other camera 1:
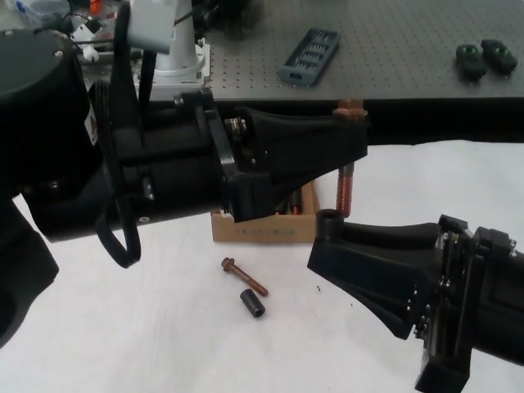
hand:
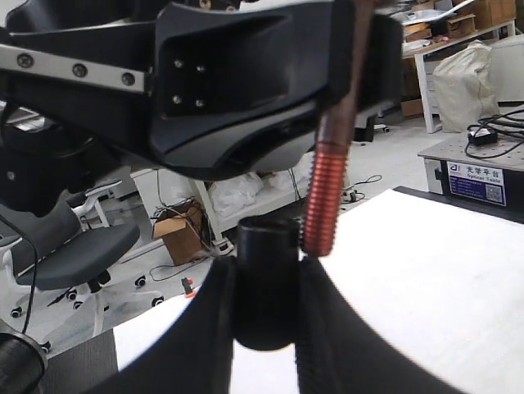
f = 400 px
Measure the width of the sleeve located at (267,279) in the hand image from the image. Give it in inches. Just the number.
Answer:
0.6
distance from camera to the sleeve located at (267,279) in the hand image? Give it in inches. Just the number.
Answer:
4.0
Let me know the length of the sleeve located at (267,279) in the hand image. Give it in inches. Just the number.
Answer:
1.4
